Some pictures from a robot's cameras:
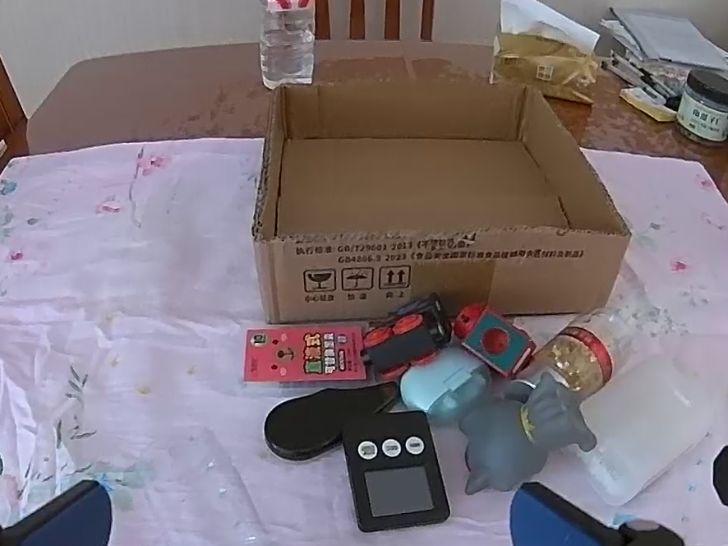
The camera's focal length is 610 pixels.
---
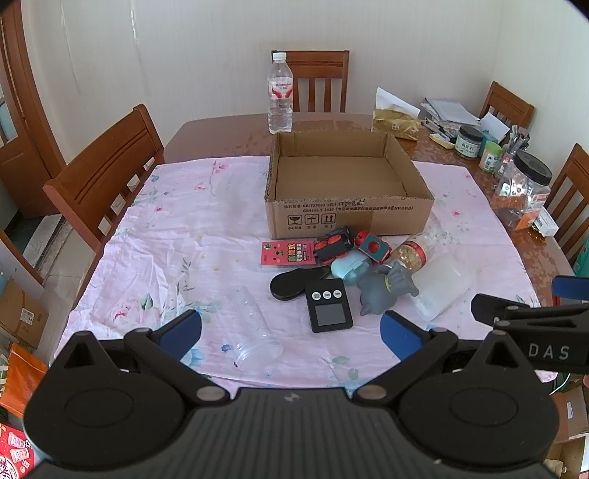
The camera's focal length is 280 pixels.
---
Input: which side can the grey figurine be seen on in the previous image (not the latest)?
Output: Right.
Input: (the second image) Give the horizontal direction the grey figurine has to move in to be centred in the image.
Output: Left.
